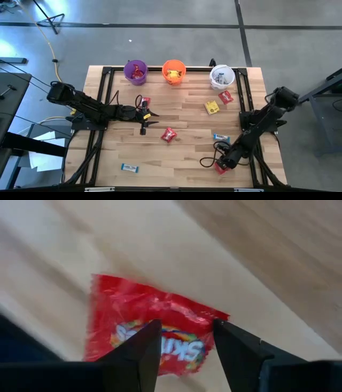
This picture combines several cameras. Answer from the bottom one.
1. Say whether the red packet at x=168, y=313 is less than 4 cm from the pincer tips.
Yes
